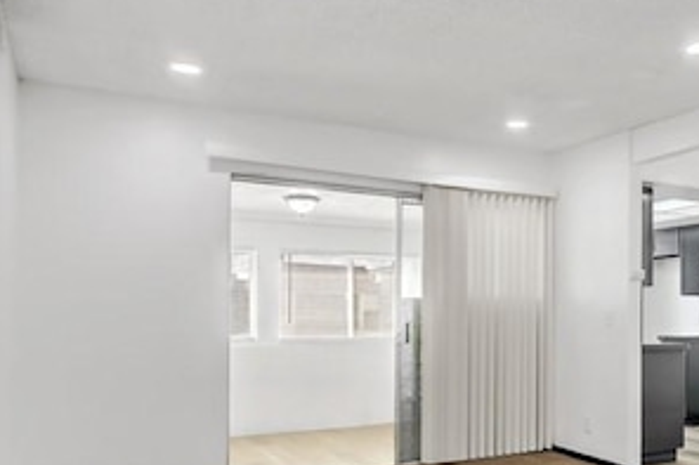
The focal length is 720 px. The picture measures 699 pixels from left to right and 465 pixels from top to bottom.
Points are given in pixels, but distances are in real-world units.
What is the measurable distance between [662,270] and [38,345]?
660 cm

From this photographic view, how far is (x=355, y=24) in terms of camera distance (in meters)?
3.67

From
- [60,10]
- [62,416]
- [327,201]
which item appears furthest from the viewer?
[327,201]

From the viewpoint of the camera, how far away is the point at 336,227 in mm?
8171

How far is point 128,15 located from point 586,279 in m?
3.63

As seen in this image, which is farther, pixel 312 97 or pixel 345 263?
pixel 345 263

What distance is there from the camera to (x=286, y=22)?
12.1 feet

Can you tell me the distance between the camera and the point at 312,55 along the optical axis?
4.10 metres

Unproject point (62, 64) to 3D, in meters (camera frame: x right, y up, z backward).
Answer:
(-1.51, 0.89, -4.54)

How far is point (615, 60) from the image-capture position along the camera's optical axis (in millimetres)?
3843

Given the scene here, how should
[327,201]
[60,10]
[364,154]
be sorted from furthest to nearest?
[327,201] → [364,154] → [60,10]

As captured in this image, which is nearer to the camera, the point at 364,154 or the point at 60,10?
the point at 60,10

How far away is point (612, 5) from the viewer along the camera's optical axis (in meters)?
3.20

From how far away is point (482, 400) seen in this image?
219 inches

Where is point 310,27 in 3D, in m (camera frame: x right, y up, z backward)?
(-0.15, 0.98, -3.73)

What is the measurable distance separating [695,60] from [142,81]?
10.5ft

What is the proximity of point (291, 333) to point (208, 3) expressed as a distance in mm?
4795

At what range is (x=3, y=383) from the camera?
4.02 m

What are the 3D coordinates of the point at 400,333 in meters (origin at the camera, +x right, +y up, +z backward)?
(0.42, -0.81, -5.69)

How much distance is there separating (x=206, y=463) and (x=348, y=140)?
247cm

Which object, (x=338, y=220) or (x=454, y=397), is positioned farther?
(x=338, y=220)

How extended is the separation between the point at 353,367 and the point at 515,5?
5.31 m

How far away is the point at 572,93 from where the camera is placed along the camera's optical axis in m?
4.45
